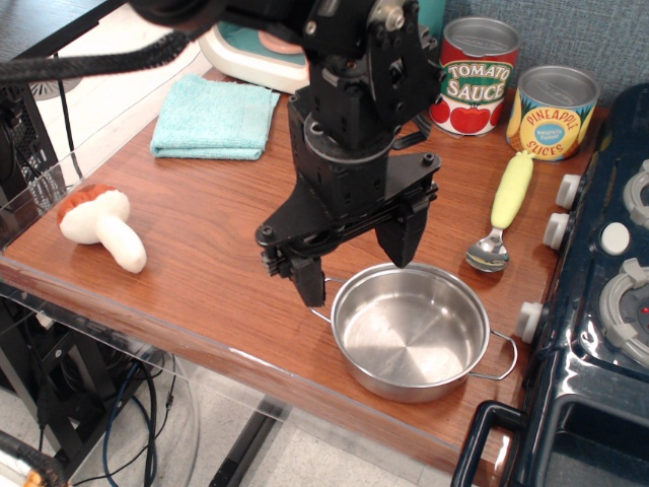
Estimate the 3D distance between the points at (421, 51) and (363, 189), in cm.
7.4
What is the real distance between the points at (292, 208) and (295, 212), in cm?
0.3
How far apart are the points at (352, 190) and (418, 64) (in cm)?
6.8
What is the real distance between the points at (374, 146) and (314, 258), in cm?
7.0
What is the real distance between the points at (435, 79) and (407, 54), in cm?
3.0
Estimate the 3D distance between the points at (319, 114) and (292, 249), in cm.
7.1
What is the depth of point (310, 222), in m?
0.293
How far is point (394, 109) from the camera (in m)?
0.241
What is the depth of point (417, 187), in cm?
31.9
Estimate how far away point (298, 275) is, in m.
0.304
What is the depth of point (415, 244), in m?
0.341
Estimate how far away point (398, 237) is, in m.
0.340
